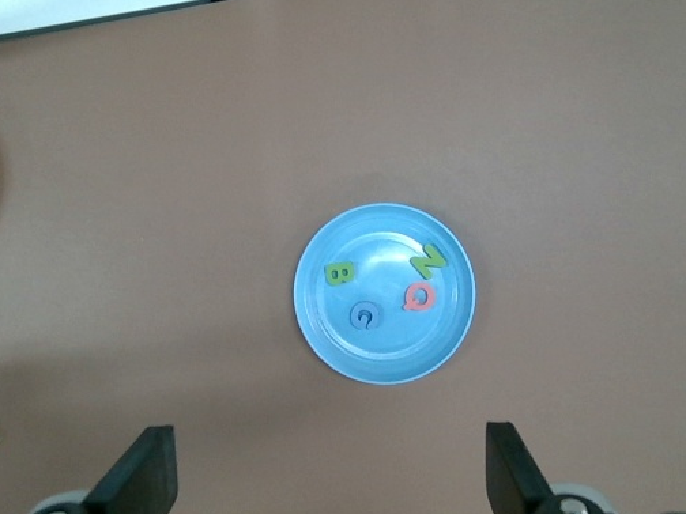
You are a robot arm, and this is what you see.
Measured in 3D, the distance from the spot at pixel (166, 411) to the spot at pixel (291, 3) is 49.5cm.
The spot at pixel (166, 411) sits 61.6cm from the camera.
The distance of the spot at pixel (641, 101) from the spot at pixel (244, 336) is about 52.8cm.
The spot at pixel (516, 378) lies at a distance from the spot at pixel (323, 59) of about 42.7cm.
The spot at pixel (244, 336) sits 61.0cm from the camera.
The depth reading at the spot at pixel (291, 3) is 60.8cm.
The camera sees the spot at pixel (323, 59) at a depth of 60.5cm.
